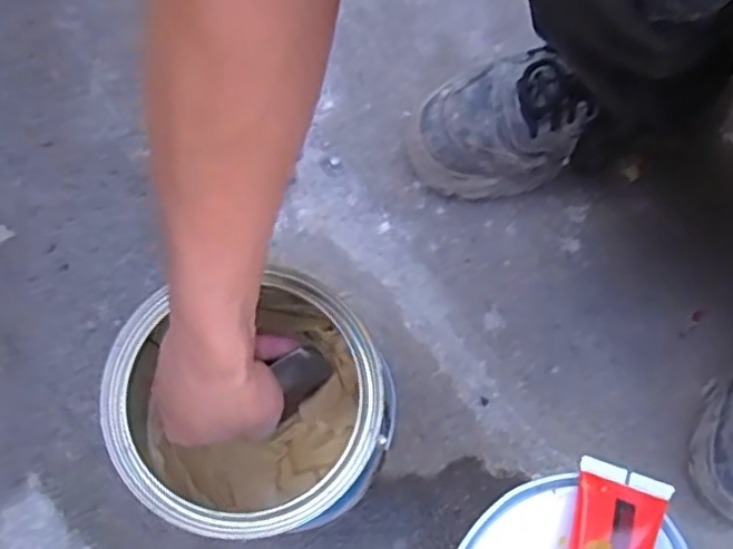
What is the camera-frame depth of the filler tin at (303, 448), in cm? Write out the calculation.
Edge pixels: (100, 403), (395, 403)
Actual size across the view ≈ 19.6 cm
Size in the image = 395 - 100 = 295 px
Focal length ≈ 730 px
Depth = focal length * actual size / size in the image = 730 * 19.6 / 295 = 48.5 cm
